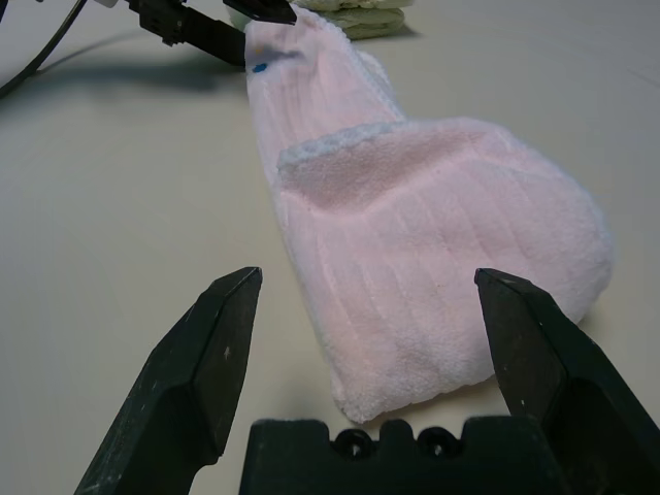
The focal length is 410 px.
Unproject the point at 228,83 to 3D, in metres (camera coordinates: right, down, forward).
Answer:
(-0.081, -0.139, 0.335)

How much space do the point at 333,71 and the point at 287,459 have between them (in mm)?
302

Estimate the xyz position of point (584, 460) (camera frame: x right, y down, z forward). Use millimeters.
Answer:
(48, 39, 75)

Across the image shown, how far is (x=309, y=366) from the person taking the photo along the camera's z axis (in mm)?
165

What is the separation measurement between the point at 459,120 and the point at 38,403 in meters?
0.233

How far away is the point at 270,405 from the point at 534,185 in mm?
160

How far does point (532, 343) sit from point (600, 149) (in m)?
0.286

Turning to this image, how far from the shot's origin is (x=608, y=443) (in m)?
0.069

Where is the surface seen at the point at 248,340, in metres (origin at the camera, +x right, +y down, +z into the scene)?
(-0.022, 0.026, 0.113)

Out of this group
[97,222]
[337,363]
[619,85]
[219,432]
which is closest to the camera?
[219,432]

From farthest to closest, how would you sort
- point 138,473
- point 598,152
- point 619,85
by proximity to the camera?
point 619,85 → point 598,152 → point 138,473

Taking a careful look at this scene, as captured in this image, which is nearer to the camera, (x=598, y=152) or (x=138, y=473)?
(x=138, y=473)

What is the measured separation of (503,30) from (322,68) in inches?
11.60

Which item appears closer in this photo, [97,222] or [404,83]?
[97,222]

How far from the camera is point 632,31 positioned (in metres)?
0.510

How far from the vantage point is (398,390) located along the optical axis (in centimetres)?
15.7

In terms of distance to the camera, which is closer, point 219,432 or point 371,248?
point 219,432

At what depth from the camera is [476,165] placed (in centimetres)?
21.2

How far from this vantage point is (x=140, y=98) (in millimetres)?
307

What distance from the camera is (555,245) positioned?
181 millimetres

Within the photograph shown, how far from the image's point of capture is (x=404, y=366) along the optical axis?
0.161m

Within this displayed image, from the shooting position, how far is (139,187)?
0.234 metres

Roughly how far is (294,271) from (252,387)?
61mm
